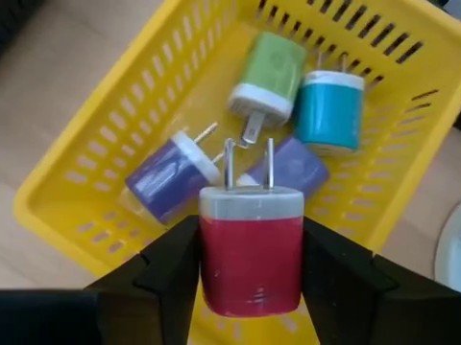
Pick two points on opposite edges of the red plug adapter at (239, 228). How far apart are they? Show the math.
Physical size ≈ 2.9 cm
Edges: (202, 228), (302, 228)
Size in pixels = 302 - 202 = 100 px
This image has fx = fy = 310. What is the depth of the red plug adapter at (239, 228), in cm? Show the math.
Depth = focal length × physical size / size in pixels = 310 × 2.9 / 100 = 9.0 cm
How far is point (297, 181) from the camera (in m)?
0.142
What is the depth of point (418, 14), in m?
0.126
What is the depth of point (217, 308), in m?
0.088
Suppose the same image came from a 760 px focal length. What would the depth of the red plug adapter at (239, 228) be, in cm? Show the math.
Depth = focal length × physical size / size in pixels = 760 × 2.9 / 100 = 22.0 cm
